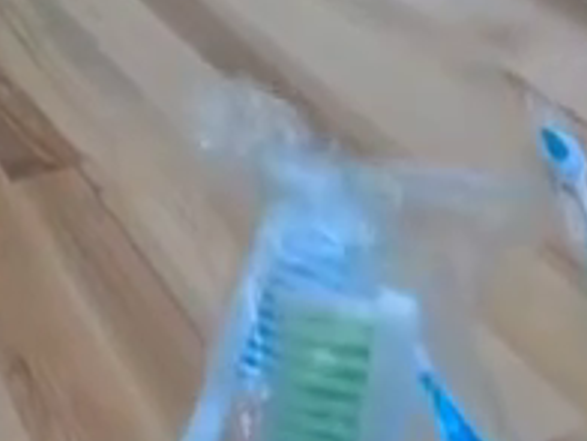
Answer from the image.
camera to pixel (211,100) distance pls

51.3 centimetres

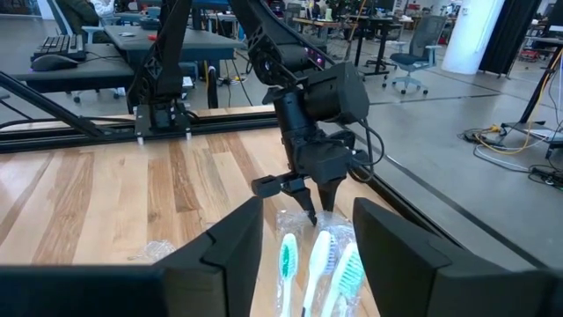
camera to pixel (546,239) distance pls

178.5 centimetres

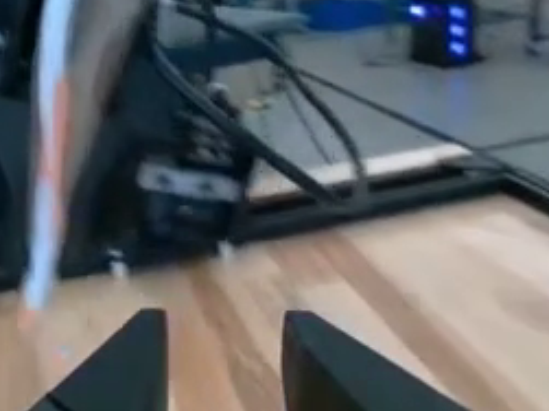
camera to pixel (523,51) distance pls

527.6 centimetres

